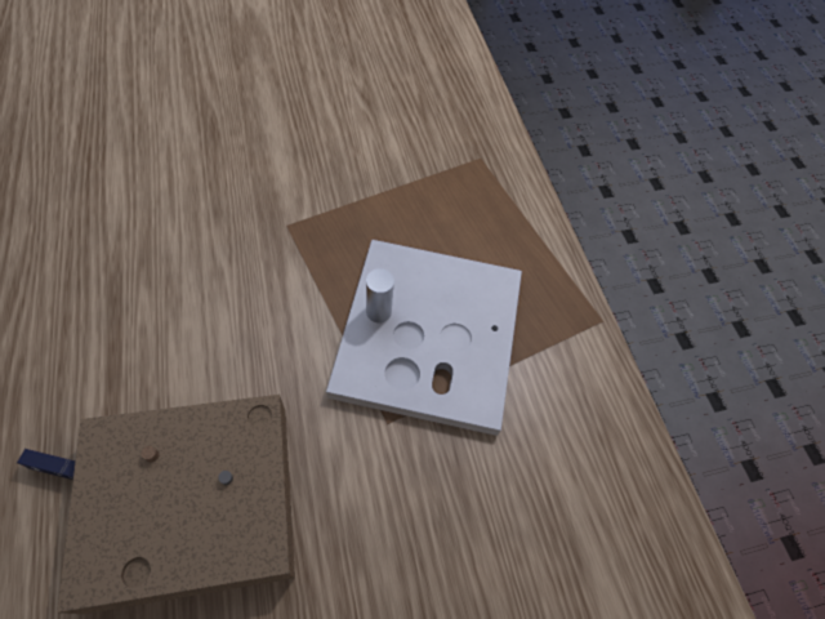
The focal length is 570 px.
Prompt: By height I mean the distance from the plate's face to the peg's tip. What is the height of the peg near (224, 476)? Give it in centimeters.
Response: 0.9

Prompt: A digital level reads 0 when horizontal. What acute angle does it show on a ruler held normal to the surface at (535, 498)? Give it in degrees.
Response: 90

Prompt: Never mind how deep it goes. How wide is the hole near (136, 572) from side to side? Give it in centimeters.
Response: 2.4

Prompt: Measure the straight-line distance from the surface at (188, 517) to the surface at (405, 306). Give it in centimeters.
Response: 32.2

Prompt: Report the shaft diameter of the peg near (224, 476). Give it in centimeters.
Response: 1.2

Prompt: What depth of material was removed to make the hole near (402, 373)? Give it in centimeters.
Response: 1.0

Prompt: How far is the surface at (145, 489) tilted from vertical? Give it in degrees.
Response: 90

